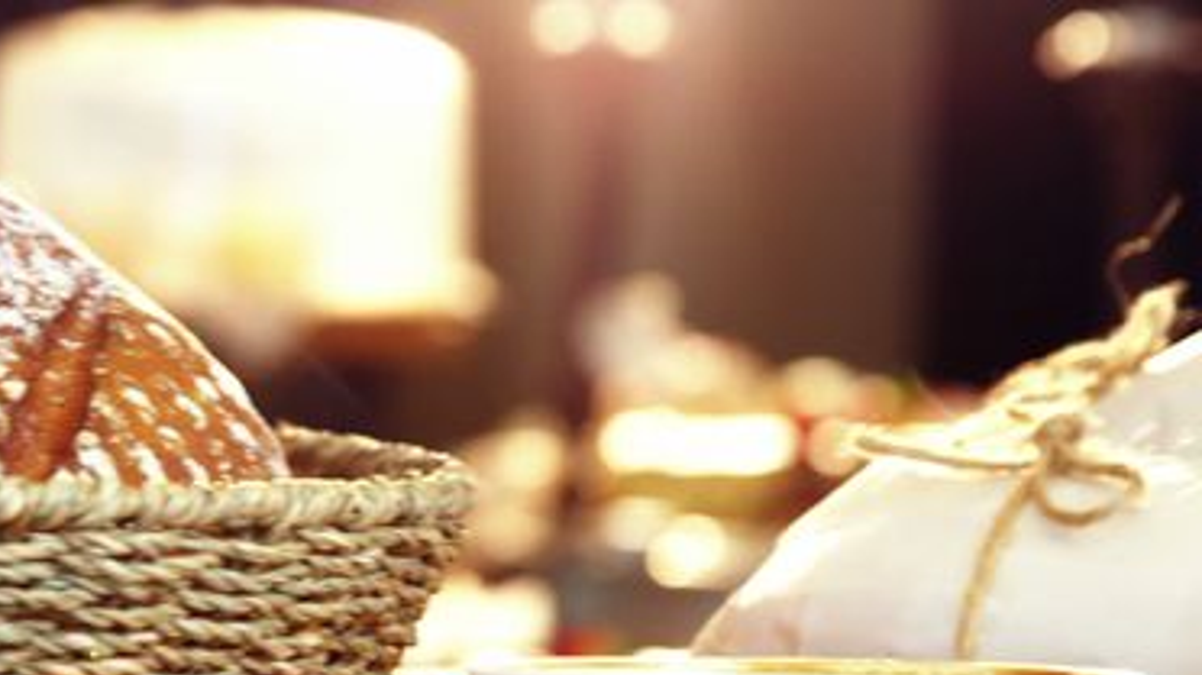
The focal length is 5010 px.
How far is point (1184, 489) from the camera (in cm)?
93.2
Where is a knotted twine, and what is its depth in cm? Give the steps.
Position in the image: (1042, 440)
Edges: (954, 654), (1184, 285)
Size in the image = sqrt((1184 - 954)**2 + (654 - 285)**2) = 435 px
True size ~ 8.2 cm
Depth = focal length * true size / size in the image = 5010 * 8.2 / 435 = 94.4 cm
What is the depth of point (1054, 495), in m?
0.939
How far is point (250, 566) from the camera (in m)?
0.870
